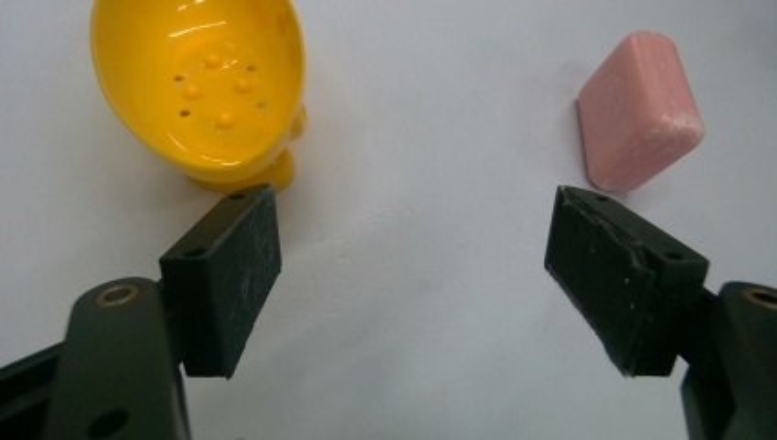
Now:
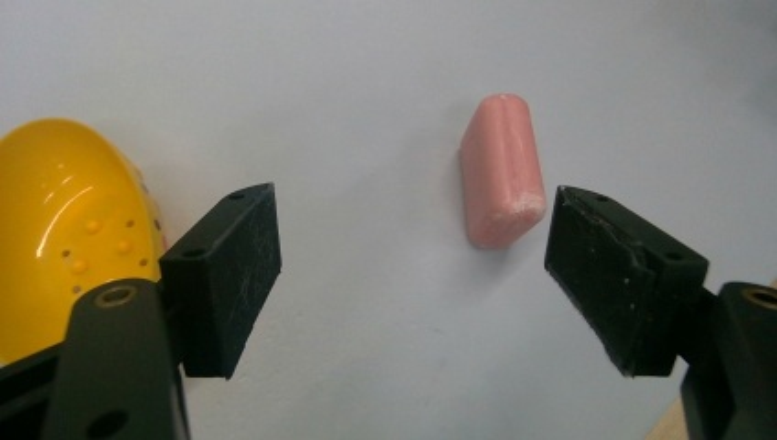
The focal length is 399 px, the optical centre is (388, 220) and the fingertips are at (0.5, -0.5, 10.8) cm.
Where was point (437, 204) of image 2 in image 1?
[553, 141]
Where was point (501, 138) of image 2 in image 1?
[650, 64]
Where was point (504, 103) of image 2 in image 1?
[653, 38]
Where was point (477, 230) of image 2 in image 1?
[606, 162]
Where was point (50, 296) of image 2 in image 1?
[156, 111]
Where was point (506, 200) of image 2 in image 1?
[664, 115]
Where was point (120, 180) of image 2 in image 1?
[253, 23]
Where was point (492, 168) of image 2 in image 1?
[643, 89]
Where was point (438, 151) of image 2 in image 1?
[553, 98]
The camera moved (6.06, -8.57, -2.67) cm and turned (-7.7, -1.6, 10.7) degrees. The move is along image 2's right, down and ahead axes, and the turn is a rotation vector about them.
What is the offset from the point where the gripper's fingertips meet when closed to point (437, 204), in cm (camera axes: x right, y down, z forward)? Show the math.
Match in image 1: (553, 141)
Lens distortion: small
With the camera's turn undone = (553, 141) rotated by (7.7, 1.6, -10.7) degrees = (550, 50)
Shift in y = 50 − 204 = -154 px
Pixels from centre = 50 − 220 = -170 px
Depth = (focal length × move down − pixels from centre × move ahead) ÷ shift = (399 × (-8.57) − (-170) × (-2.67)) ÷ (-154) = (-3419.43 − 453.9) ÷ (-154) = -3873.33 ÷ (-154) = 25.2 cm
Right of the camera = (x − centre x) × depth ÷ focal length = (437 − 388) × 25.2 ÷ 399 = 3.1 cm
Down from the camera = (y − centre y) × depth ÷ focal length = (204 − 220) × 25.2 ÷ 399 = -1.0 cm
From the fingertips = (right, down, depth) − fingertips = (3.1, -1.0, 25.2) − (0.5, -0.5, 10.8) = (2.6, -0.5, 14.4) cm
Would the fingertips close on that exact spot? no
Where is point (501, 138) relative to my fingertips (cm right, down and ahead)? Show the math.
Match in image 1: (650, 64)
Lens distortion: small
With the camera's turn undone = (650, 64) rotated by (7.7, 1.6, -10.7) degrees = (645, -58)
Shift in y = -58 − 138 = -196 px
Pixels from centre = -58 − 220 = -278 px
Depth = (focal length × move down − pixels from centre × move ahead) ÷ shift = (399 × (-8.57) − (-278) × (-2.67)) ÷ (-196) = (-3419.43 − 742.26) ÷ (-196) = -4161.69 ÷ (-196) = 21.2 cm
Right of the camera = (x − centre x) × depth ÷ focal length = (501 − 388) × 21.2 ÷ 399 = 6.0 cm
Down from the camera = (y − centre y) × depth ÷ focal length = (138 − 220) × 21.2 ÷ 399 = -4.4 cm
From the fingertips = (right, down, depth) − fingertips = (6.0, -4.4, 21.2) − (0.5, -0.5, 10.8) = (5.5, -3.9, 10.4) cm
Would the fingertips close on that exact spot? no
